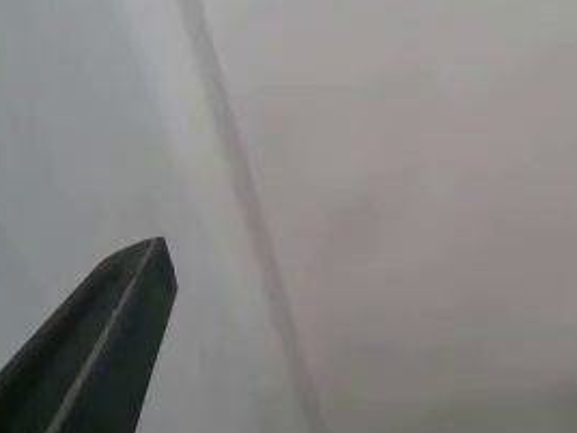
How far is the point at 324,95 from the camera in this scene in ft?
1.378

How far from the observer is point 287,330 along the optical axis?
1.778 feet

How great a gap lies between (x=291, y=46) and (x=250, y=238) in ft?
0.457

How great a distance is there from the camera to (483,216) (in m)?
0.479

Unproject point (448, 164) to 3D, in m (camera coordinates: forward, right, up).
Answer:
(0.452, 0.104, 0.033)

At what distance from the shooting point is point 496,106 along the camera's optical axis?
0.427 metres

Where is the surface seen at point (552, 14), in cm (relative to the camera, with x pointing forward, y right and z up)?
(39.0, 14.8, 11.4)

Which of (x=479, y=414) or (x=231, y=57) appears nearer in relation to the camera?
(x=231, y=57)

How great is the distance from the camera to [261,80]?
414 millimetres

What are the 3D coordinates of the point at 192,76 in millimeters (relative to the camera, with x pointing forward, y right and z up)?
(420, -52, 78)

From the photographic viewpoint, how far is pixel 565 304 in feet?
1.765

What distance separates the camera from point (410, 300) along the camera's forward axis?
0.527m

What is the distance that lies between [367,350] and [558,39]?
0.922ft

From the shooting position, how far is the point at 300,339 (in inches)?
21.64

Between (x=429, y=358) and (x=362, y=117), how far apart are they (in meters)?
0.241

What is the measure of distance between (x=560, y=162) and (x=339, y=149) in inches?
5.83

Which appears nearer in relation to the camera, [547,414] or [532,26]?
[532,26]

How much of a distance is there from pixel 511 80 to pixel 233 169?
0.583ft

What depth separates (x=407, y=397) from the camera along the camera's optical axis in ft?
1.987

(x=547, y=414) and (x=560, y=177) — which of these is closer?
(x=560, y=177)

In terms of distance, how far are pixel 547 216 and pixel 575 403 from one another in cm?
24.3
